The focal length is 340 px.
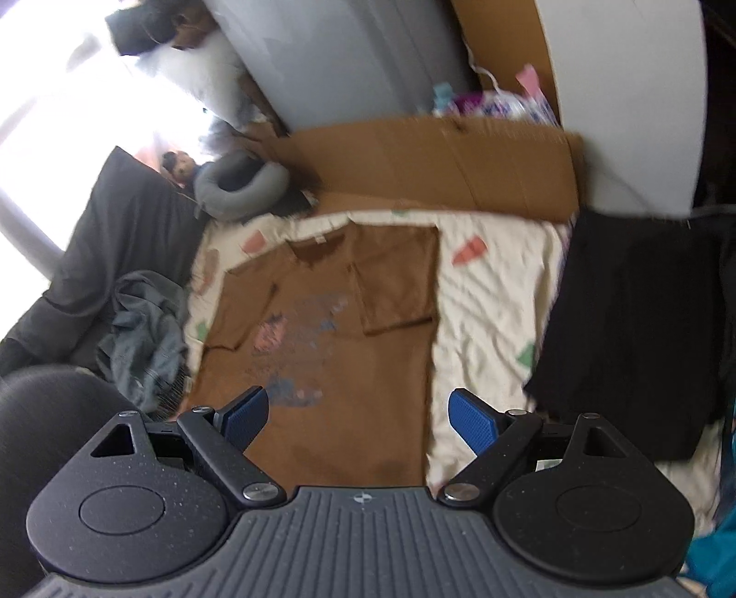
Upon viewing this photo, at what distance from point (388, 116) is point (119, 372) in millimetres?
945

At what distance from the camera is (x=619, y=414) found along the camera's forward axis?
0.977 feet

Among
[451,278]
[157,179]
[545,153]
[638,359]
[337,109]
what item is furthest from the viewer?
[157,179]

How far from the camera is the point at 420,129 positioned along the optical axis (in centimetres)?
60.1

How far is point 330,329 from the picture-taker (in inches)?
25.91

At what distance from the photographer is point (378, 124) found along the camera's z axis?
65.8 cm

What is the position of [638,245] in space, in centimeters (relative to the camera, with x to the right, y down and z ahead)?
(37.2, -9.0, 34.6)

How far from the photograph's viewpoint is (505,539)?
0.04m

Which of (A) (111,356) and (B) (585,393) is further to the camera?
(A) (111,356)

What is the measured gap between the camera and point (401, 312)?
1.992 feet

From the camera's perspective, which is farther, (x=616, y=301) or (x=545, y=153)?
(x=545, y=153)

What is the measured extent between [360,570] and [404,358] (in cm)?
51.8

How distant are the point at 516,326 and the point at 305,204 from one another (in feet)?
2.41

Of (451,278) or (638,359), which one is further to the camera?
(451,278)

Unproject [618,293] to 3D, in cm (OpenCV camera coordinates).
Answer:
(31.9, -2.3, 34.3)

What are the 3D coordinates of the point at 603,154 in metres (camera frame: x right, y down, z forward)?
(0.375, -0.248, 0.396)

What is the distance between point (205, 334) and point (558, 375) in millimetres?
798

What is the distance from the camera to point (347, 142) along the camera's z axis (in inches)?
30.62

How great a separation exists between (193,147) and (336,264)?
745mm

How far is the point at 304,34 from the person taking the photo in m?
0.56

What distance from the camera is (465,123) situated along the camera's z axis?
54.2 centimetres

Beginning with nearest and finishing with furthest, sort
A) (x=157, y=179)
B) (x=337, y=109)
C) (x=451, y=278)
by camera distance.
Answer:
(x=451, y=278)
(x=337, y=109)
(x=157, y=179)

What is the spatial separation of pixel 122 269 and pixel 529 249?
108.4cm
